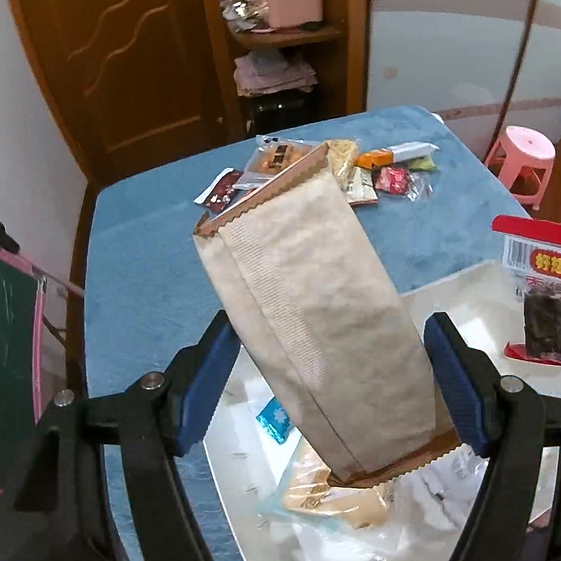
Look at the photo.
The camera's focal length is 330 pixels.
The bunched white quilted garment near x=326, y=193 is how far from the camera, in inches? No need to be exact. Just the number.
Not in view.
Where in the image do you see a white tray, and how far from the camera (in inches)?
x=469, y=293, 13 inches
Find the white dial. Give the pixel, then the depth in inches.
Not visible.
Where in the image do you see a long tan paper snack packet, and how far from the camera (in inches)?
x=315, y=315, 4 inches
